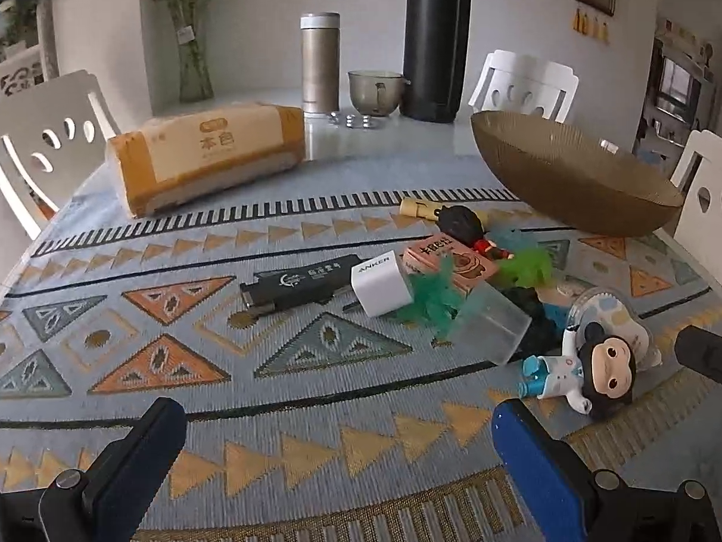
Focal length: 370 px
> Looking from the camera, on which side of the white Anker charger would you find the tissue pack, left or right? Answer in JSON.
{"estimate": "left"}
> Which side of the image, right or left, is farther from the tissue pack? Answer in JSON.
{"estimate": "right"}
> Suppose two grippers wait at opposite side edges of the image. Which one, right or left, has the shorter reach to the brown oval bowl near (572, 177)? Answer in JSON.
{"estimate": "right"}
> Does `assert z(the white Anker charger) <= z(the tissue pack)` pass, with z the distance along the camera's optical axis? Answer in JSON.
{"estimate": "yes"}
